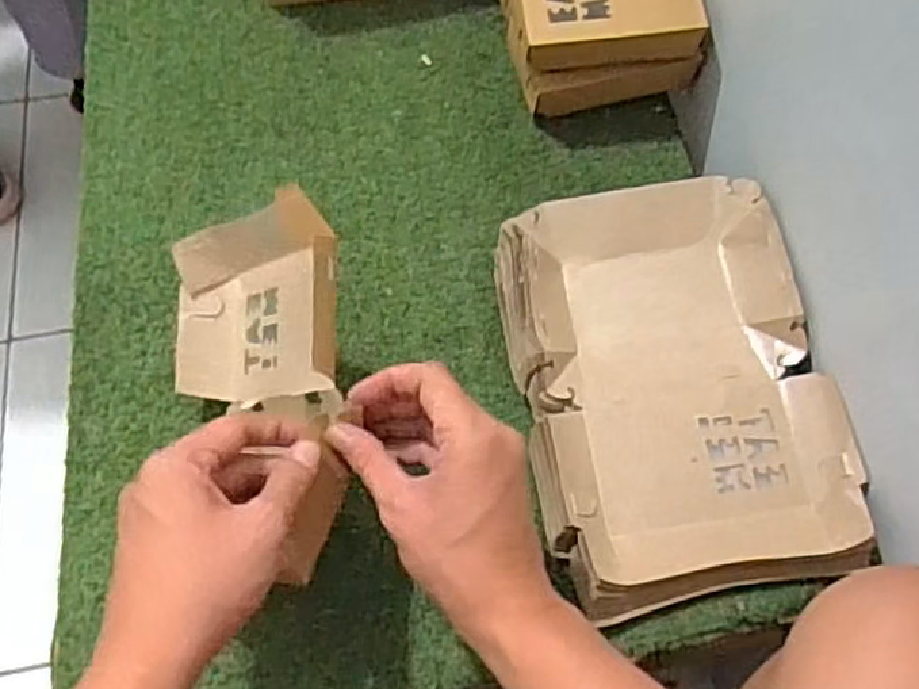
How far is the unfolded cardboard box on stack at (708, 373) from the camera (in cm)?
64.8
